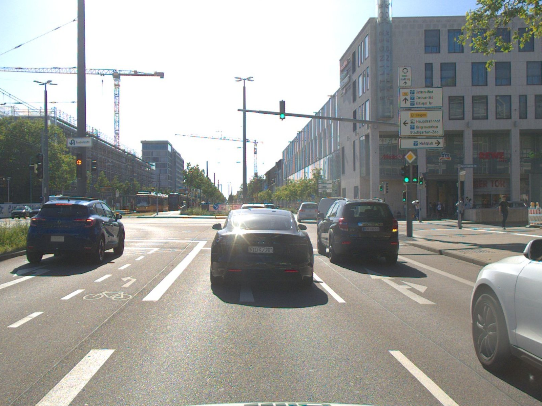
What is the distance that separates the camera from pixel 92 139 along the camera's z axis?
25002 millimetres

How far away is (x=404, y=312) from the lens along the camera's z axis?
26.9 feet

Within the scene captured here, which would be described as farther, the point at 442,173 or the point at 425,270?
the point at 442,173

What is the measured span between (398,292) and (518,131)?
56899 millimetres

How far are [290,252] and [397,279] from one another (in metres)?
3.27

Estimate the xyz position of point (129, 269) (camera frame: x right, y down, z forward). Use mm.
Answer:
(-3256, 1470, 12538)

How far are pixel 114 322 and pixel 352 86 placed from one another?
6628cm

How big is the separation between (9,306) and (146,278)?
3352 mm

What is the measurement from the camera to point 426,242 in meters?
20.8

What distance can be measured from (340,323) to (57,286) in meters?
5.50

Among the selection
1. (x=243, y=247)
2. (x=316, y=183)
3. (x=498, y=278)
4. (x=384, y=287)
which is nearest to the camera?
(x=498, y=278)

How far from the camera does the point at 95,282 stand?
1047 centimetres

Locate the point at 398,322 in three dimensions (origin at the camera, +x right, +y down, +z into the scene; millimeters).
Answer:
(1689, 1515, 7319)

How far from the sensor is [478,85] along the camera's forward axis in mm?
60682

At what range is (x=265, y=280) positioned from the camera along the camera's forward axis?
9897mm

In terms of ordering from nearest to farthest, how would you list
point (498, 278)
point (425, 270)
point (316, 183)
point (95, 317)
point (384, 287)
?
point (498, 278)
point (95, 317)
point (384, 287)
point (425, 270)
point (316, 183)

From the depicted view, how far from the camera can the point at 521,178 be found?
65.8 meters

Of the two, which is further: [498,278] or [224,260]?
[224,260]

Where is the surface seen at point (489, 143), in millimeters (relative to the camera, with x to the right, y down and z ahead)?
(25333, -6519, 63924)

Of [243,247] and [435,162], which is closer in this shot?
[243,247]

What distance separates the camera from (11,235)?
16.7 m

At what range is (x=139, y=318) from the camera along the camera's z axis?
7.33 m

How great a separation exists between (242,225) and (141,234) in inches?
618
